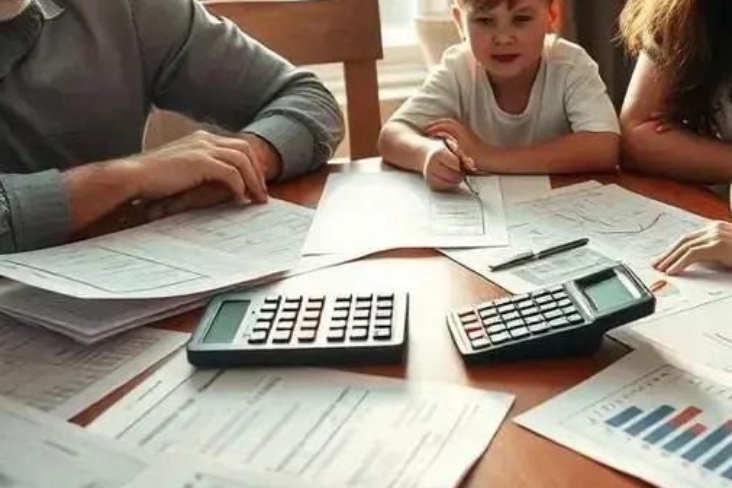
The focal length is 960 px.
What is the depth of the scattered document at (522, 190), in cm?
134.4
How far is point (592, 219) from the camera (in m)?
1.184
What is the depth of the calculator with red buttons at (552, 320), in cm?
83.4
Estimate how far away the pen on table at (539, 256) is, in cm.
104.9
